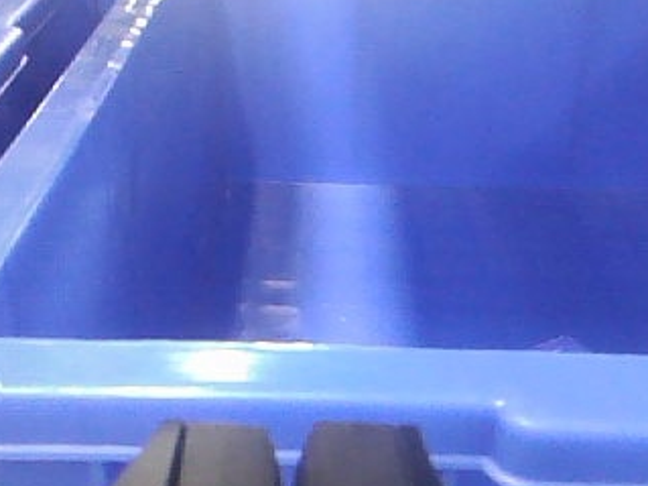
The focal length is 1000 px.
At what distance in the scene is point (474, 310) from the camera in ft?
1.736

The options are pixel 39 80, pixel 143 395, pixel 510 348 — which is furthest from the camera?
pixel 510 348

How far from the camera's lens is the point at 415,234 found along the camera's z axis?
0.599 meters

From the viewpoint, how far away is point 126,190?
1.158 feet

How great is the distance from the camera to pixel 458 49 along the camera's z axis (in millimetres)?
621

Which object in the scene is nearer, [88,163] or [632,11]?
[88,163]

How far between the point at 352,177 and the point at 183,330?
0.724ft

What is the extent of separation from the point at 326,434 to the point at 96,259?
203mm

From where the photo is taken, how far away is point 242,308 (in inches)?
20.65

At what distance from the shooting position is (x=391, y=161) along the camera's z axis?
65.2 cm

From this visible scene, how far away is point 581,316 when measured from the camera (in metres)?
0.526

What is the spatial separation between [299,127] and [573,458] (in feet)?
1.589

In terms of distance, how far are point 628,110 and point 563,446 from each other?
49.8 cm

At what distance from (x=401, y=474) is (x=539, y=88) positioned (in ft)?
1.811

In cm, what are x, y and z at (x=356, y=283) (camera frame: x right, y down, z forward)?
(1.8, 2.2, 54.9)

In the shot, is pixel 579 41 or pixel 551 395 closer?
pixel 551 395

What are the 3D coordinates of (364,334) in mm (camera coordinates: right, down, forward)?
(20, 46, 504)

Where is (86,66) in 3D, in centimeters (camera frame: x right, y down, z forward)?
(-8.2, -6.1, 34.3)

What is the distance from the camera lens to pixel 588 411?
177mm

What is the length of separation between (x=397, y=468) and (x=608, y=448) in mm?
79

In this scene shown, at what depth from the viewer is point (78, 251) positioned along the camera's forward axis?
28.3cm

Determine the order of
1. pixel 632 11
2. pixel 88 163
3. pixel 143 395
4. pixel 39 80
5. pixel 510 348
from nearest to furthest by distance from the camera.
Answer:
pixel 143 395 → pixel 88 163 → pixel 39 80 → pixel 510 348 → pixel 632 11

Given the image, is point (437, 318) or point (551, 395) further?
point (437, 318)
